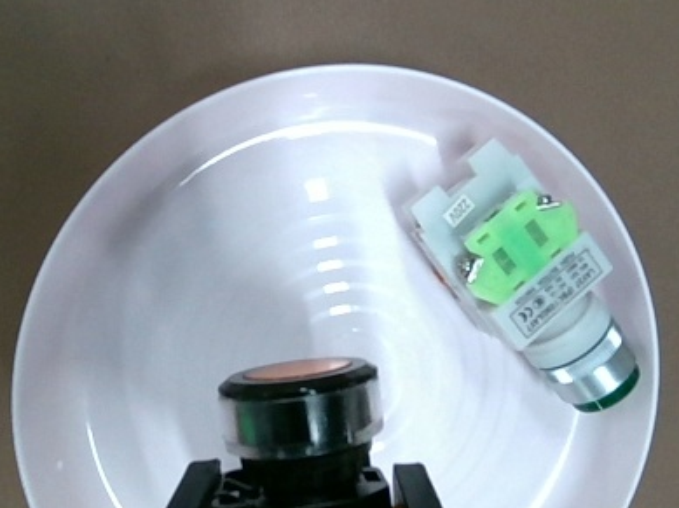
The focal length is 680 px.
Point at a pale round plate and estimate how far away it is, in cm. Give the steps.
Location: (241, 240)
Endpoints: (24, 319), (653, 316)
Size in the image = √((653 - 24)² + (319 - 316)²) = 629 px
Physical size ≈ 17.6 cm
Distance from the camera = focal length · physical size / size in the image = 680 · 17.6 / 629 = 19.0 cm
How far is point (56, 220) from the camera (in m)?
0.19
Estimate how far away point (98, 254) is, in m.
0.18
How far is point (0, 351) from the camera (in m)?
0.19
